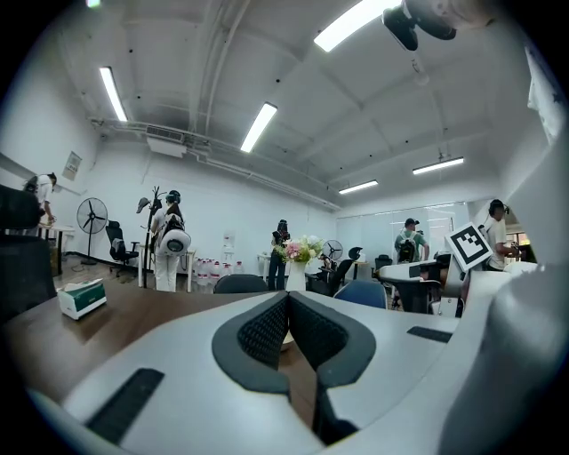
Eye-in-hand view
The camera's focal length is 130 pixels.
How far does point x=375, y=228 lie from the point of view of this shot (m)?
Answer: 3.89 meters
What's the straight distance from point x=346, y=161 over to point x=327, y=242 (m)?
Answer: 2.84 meters
How far back from the lens is point x=188, y=166 (m)?
Answer: 2.74 meters
What's the camera's distance to point x=268, y=247 (m)?
Answer: 3.64 meters
